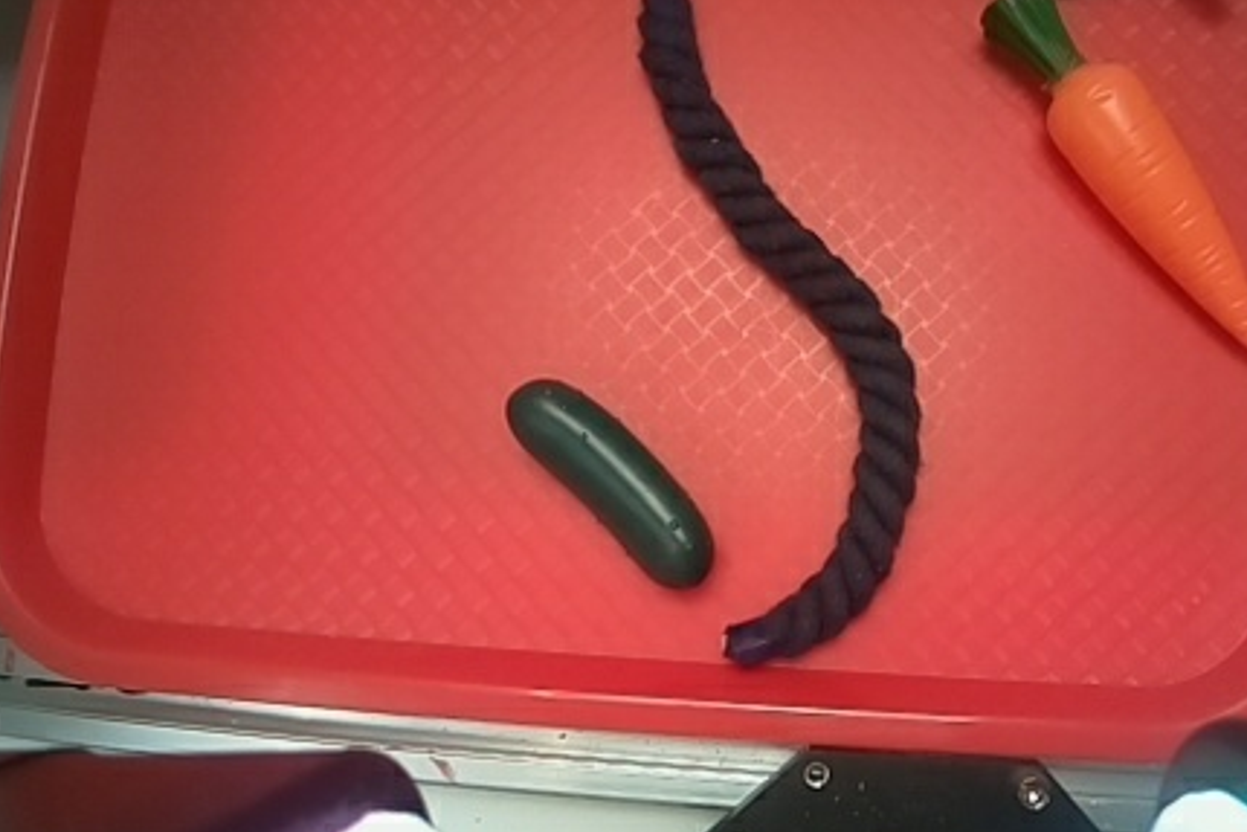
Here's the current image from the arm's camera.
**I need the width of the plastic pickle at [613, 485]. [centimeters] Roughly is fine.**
2 centimeters

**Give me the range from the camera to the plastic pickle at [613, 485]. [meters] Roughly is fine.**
0.27 meters

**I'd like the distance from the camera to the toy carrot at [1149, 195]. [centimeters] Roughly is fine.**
27 centimeters

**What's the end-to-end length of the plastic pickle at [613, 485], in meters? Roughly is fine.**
0.08 meters

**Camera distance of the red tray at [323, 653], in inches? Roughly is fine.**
11 inches

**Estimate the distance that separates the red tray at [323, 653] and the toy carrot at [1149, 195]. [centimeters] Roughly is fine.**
28 centimeters

